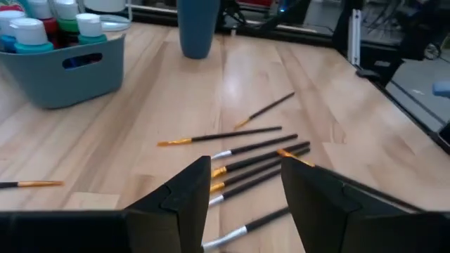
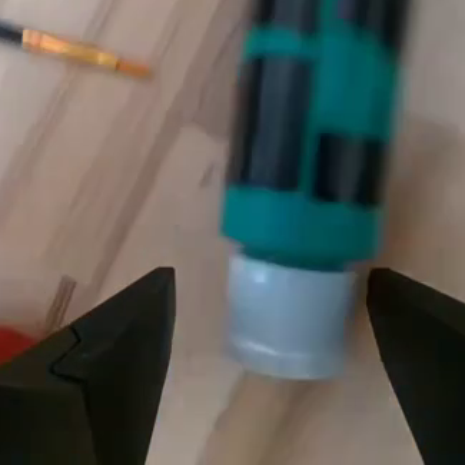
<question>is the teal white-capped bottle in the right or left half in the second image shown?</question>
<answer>Right</answer>
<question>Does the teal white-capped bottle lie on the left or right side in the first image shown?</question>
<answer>Left</answer>
